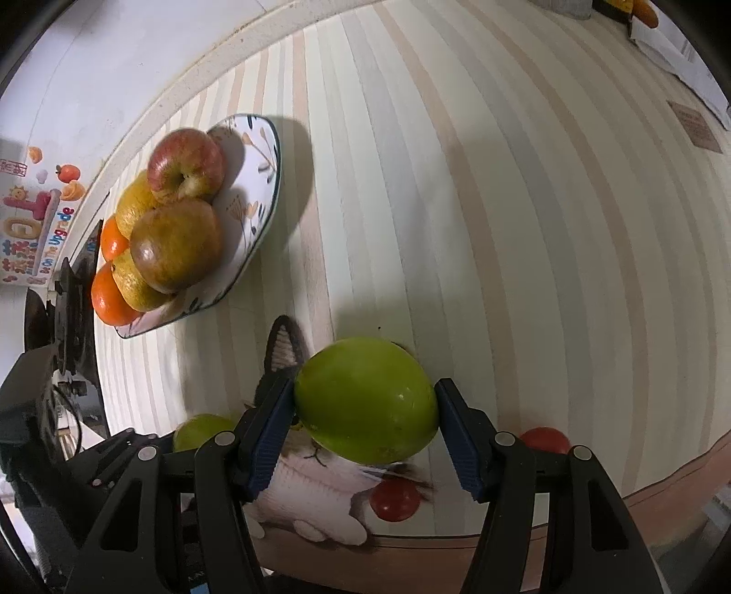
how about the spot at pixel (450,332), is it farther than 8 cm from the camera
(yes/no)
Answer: Yes
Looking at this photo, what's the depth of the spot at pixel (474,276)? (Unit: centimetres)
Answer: 14 cm
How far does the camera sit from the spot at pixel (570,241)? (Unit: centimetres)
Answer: 12 cm
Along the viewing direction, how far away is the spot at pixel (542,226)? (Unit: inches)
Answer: 5 in
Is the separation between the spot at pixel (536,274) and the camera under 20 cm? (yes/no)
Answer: Yes
